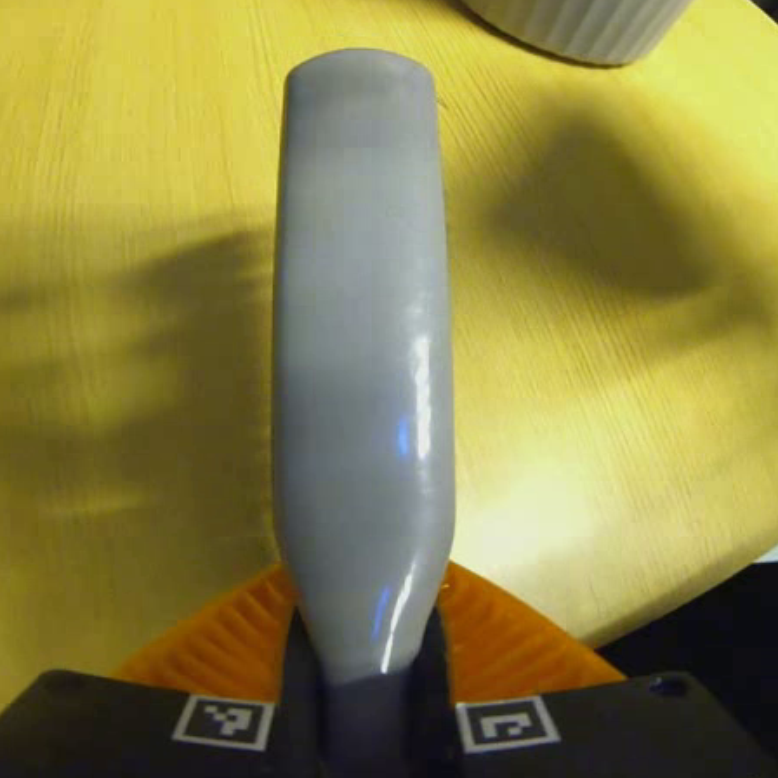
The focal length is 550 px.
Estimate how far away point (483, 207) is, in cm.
30.3
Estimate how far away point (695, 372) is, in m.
0.282
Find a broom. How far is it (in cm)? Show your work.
Pixel: (363, 349)
Endpoints: (275, 487), (454, 487)
Span in pixels = 454 - 275 = 179 px
Real span ~ 3.6 cm
Depth = focal length * real span / span in pixels = 550 * 3.6 / 179 = 11.1 cm
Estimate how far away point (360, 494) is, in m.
0.101
